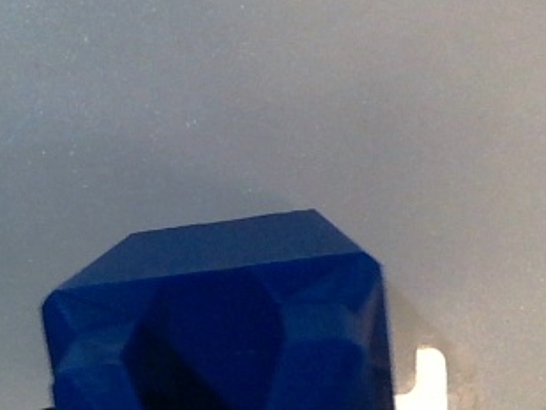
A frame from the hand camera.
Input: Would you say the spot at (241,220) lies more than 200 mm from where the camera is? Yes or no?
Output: No
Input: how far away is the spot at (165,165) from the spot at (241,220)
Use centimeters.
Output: Roughly 2.1 cm.
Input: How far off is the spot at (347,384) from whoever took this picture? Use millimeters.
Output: It's about 77 mm away.
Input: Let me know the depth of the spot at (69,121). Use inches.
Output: About 6.0 in.
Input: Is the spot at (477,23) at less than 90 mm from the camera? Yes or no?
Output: No
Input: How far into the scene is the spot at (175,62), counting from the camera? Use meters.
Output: I'd say 0.153 m.
